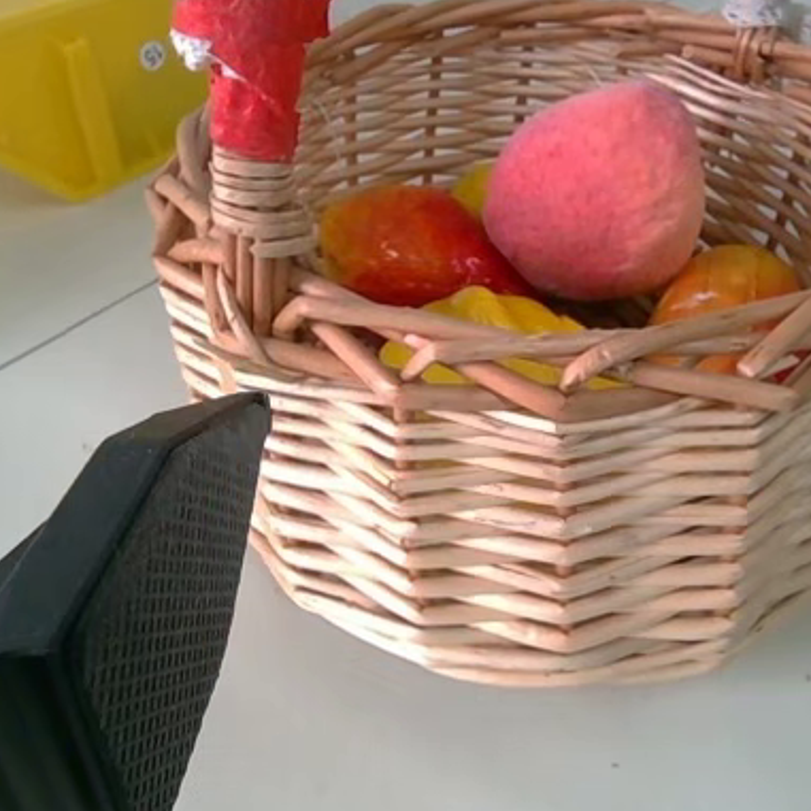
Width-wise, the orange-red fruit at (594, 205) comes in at 6.2 centimetres.
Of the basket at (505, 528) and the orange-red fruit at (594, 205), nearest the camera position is the basket.
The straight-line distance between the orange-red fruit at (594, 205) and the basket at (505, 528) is 10.2 centimetres.
